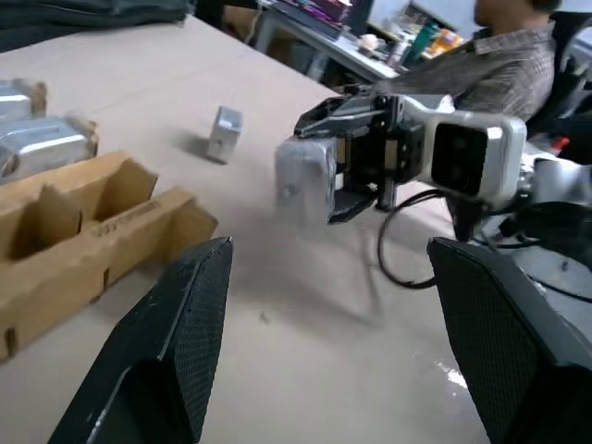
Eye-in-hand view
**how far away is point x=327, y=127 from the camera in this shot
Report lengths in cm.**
18.1

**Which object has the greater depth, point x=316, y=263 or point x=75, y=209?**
point x=316, y=263

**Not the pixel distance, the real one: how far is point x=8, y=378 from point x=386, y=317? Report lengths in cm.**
22.3

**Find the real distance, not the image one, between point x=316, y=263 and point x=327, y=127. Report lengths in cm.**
13.2

